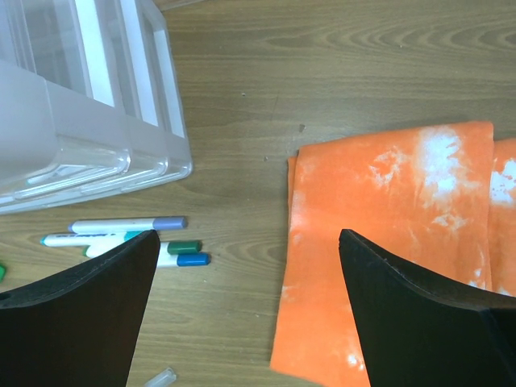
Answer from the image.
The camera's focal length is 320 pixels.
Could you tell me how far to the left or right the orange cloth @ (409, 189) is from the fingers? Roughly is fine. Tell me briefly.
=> 14cm right.
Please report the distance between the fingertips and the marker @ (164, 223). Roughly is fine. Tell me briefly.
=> That's about 19cm.
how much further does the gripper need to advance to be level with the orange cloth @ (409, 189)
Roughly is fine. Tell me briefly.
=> 10cm from the fingertips.
